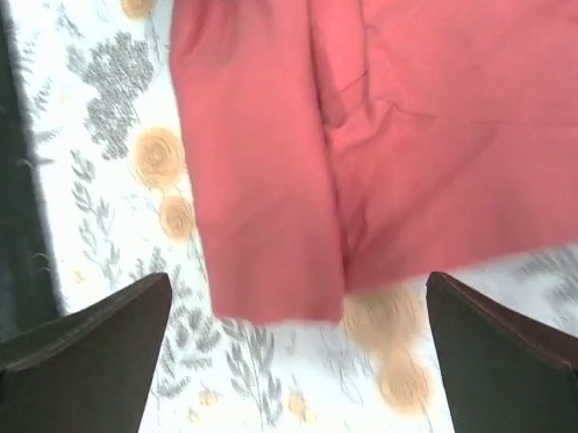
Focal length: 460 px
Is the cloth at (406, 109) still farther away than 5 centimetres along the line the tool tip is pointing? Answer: Yes
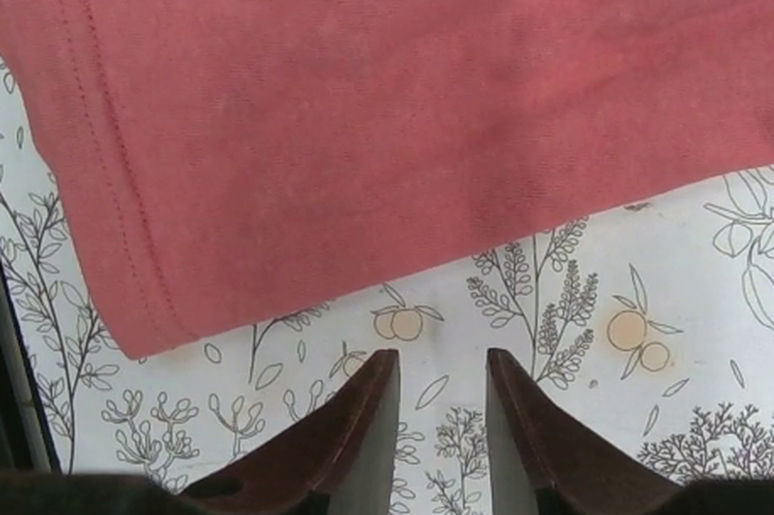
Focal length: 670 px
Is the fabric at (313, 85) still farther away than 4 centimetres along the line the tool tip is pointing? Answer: Yes
